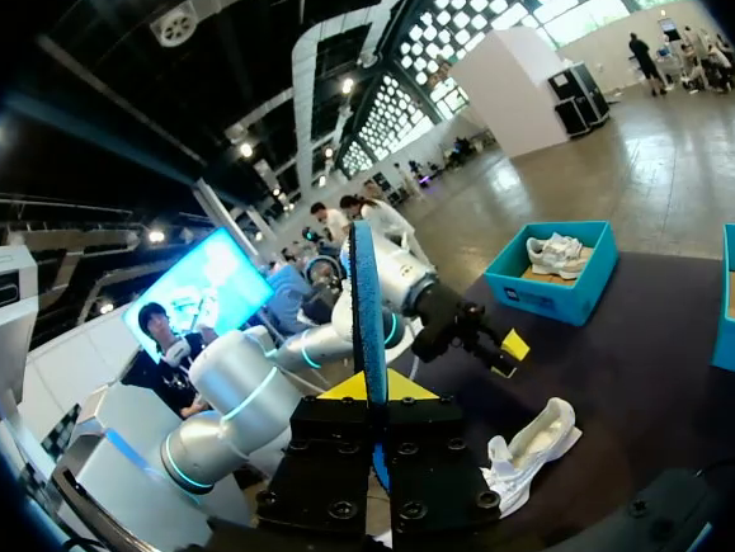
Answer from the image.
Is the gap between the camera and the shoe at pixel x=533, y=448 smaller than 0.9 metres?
yes
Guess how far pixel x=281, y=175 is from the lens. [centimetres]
724.2 centimetres
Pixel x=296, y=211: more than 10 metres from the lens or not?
no
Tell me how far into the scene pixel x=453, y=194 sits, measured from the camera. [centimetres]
582.0 centimetres
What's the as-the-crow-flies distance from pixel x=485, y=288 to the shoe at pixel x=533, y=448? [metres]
0.716 metres
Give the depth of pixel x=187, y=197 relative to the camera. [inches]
219.3 inches
